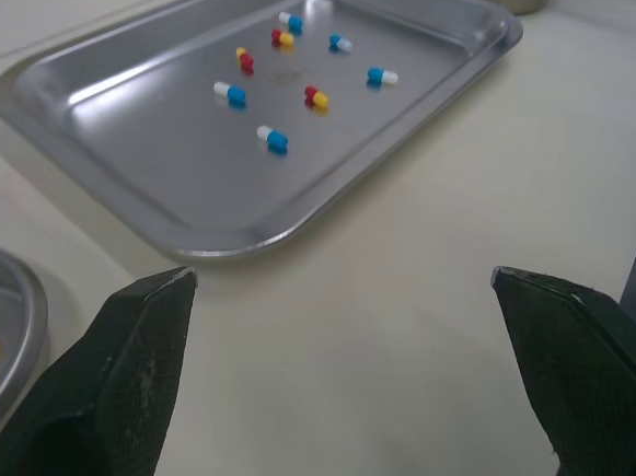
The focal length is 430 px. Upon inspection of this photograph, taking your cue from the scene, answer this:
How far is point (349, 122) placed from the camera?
261 millimetres

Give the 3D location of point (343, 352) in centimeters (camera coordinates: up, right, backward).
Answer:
(-4.4, 1.0, -16.6)

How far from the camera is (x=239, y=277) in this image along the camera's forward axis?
18.5cm

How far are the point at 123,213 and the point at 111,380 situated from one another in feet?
0.422

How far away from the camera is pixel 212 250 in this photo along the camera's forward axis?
0.163 metres

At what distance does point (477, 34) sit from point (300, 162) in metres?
0.190

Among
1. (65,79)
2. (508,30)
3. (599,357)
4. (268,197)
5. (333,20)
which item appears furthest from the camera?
(333,20)

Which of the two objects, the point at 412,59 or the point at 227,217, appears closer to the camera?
the point at 227,217

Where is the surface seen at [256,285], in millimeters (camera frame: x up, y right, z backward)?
(-20, -26, -183)

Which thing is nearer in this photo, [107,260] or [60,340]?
[60,340]

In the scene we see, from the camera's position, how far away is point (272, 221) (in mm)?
175

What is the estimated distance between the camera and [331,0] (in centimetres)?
37.6

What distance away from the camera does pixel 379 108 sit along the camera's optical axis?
0.889 ft

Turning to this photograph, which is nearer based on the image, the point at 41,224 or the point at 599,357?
the point at 599,357

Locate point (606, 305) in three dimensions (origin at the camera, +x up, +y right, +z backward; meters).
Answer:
(-0.012, 0.049, -0.073)

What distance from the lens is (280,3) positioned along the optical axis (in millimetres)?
364

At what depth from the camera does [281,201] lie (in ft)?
0.703

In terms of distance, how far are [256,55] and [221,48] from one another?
2.8 cm

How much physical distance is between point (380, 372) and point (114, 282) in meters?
0.114

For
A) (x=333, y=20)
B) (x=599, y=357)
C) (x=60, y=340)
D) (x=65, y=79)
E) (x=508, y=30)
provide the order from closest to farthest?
(x=599, y=357) < (x=60, y=340) < (x=65, y=79) < (x=508, y=30) < (x=333, y=20)

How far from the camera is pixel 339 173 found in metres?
0.197
